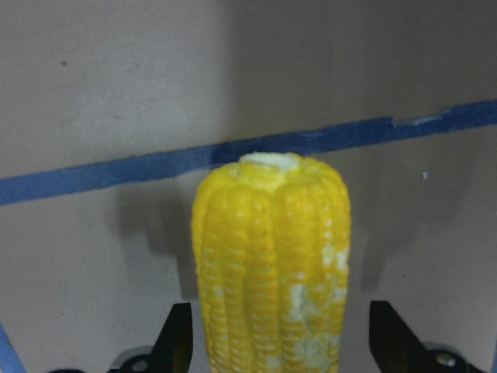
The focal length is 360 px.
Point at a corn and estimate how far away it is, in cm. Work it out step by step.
Position in the image: (272, 217)
Endpoints: (196, 263), (346, 263)
Apparent size = 346 - 196 = 150 px
Actual size: about 5.3 cm
Distance from the camera = focal length * actual size / apparent size = 360 * 5.3 / 150 = 12.7 cm
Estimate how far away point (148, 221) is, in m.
0.156
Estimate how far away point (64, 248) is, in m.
0.157
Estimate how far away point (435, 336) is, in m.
0.194
